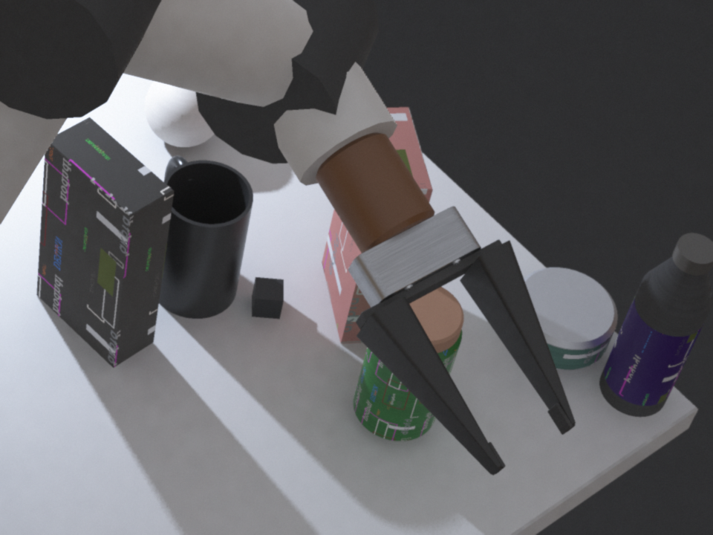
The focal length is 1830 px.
### Is the bottle located at 659,330 at less than 2 m from the camera?
Yep.

### Camera distance of the mug located at 204,247 (meters)?
Looks like 1.37 m.

### What's the camera's distance to the spot at 132,302 (meters)?
1.35 m.

### Camera distance of the cube located at 267,298 (meters)?
Roughly 1.43 m from the viewpoint.

### is the camera less than 3 m away from the can located at 572,316
Yep.

### Between the spot at 228,263 and the spot at 227,32, which is at greater depth?
The spot at 228,263, by depth.

### depth of the spot at 109,244
(Unit: meters)
Somewhere near 1.30 m.

